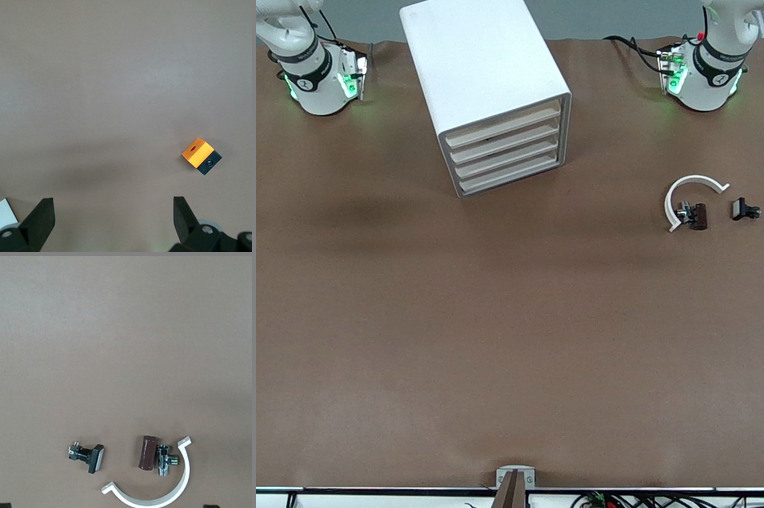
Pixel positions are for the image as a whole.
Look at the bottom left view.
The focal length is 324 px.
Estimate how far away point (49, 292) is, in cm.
58.8
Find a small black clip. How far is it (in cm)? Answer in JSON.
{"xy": [87, 456], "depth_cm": 62.0}
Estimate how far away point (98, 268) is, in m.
0.578
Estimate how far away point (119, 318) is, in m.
0.593
